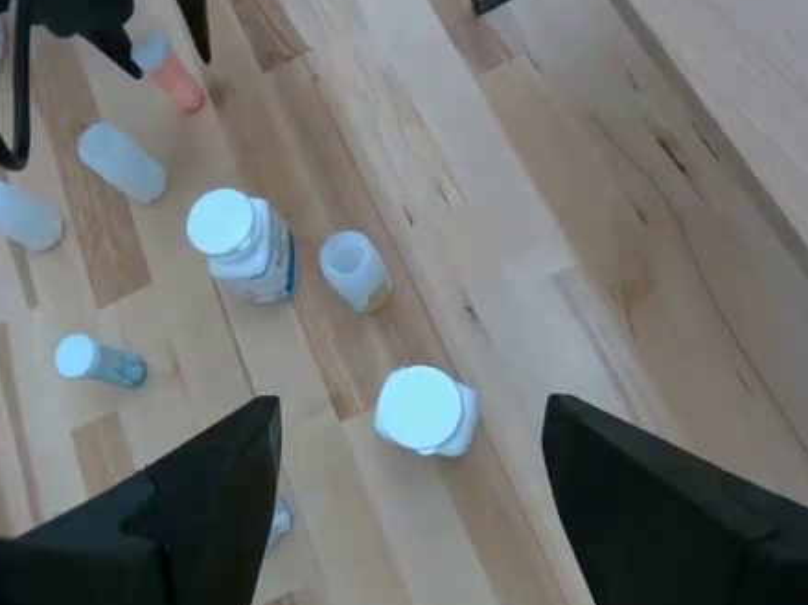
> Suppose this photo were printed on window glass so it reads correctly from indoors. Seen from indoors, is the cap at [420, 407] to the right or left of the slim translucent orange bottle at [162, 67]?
right
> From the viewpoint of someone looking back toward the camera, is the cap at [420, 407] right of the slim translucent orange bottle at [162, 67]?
no
